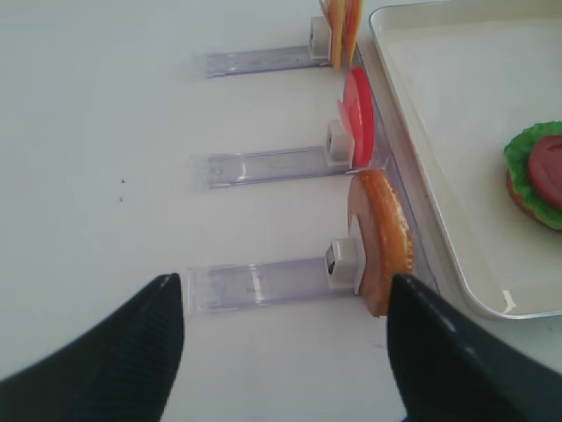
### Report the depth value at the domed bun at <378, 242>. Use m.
Somewhere near 0.249 metres.

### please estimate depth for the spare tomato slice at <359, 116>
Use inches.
Roughly 13.1 inches from the viewpoint.

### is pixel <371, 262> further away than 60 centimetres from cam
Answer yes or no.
No

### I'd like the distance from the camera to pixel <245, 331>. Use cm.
Roughly 30.9 centimetres.

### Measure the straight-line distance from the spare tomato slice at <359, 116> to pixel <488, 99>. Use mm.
About 182 millimetres.

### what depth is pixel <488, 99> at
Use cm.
The camera is 43.4 centimetres from pixel <488, 99>.

